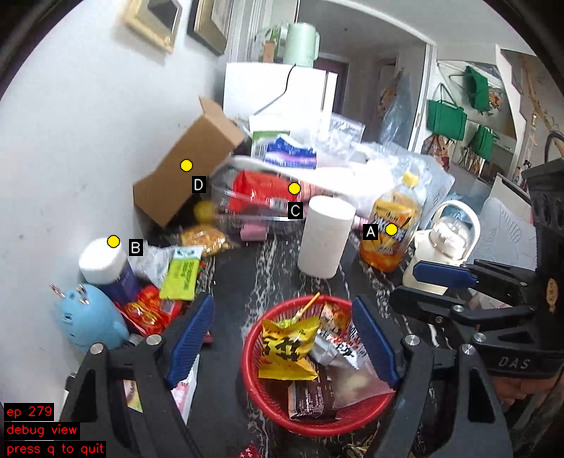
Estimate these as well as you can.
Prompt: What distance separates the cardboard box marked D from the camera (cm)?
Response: Roughly 34.9 centimetres from the viewpoint.

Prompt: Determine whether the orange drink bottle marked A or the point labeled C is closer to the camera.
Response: The orange drink bottle marked A is nearer.

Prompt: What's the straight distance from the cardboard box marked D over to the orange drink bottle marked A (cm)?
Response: Around 38.9 centimetres, point to point.

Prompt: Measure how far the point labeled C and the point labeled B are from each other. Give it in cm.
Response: Roughly 37.1 centimetres in a straight line.

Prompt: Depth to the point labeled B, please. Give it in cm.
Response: It's about 24.5 centimetres away.

